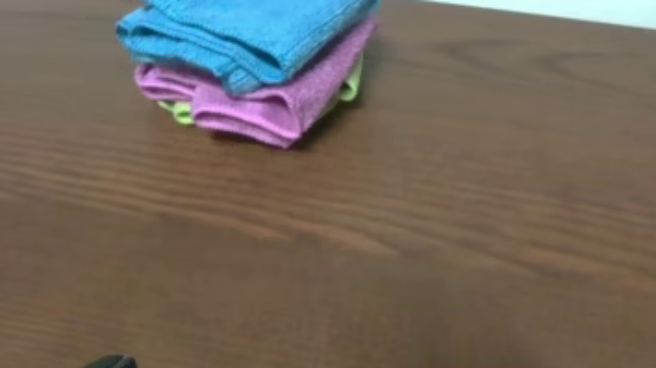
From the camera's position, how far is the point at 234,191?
1.223 ft

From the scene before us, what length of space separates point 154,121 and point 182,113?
0.026 metres

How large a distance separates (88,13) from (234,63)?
0.901 feet

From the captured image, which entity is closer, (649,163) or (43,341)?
(43,341)

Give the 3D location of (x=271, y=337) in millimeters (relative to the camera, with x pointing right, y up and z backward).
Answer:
(-25, -72, -290)

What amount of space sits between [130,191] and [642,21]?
1.638ft

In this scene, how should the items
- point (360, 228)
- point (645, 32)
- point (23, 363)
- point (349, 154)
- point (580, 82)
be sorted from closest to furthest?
point (23, 363) < point (360, 228) < point (349, 154) < point (580, 82) < point (645, 32)

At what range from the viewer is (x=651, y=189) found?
36.4 centimetres

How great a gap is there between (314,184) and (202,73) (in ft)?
0.310

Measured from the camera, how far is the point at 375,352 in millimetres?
280

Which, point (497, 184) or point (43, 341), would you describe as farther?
point (497, 184)

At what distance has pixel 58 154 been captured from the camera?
404 mm

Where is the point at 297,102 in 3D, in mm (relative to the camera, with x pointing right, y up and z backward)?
(-17, 49, -368)

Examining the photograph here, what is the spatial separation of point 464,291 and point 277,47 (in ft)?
0.570

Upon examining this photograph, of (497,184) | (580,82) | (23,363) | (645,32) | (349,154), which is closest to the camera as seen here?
(23,363)

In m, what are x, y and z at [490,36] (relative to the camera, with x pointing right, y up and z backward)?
(0.148, 0.136, -0.535)

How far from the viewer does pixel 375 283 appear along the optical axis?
312 mm

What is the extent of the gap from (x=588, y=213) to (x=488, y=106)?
127 mm

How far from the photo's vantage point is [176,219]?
0.355 meters

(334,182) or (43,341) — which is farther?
(334,182)

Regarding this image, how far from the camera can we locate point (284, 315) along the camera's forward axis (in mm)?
299

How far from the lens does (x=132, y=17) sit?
0.384 m

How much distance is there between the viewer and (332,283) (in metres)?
0.314
